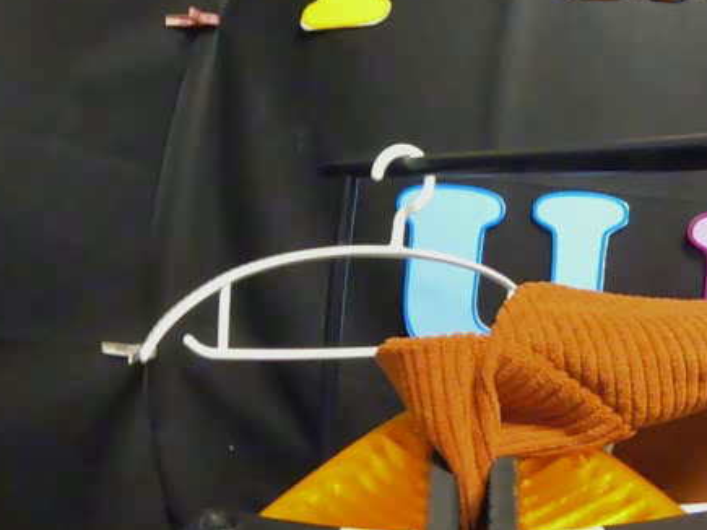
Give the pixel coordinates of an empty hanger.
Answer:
(309, 256)

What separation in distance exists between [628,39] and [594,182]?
0.809 feet

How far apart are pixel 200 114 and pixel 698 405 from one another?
3.147 ft

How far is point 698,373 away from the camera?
0.355ft

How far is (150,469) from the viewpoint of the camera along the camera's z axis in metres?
0.942

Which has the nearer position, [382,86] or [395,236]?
[395,236]

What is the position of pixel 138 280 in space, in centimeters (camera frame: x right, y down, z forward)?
(-40.8, 5.1, 93.4)

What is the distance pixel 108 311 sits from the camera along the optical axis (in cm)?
88.2

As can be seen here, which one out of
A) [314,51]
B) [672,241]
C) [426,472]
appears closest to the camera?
[426,472]

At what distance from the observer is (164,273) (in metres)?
0.942

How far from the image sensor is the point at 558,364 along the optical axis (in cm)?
11.4

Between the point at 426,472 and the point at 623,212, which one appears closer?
the point at 426,472

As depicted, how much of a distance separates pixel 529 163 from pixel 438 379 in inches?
8.30

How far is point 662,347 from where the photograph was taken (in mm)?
112

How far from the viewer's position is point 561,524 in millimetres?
80

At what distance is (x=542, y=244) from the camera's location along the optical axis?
643 mm

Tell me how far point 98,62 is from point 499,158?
2.618ft

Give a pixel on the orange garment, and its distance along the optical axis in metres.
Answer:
(667, 358), 0.110 metres

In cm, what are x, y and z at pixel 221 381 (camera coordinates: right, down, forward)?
(-25.1, 25.3, 93.9)
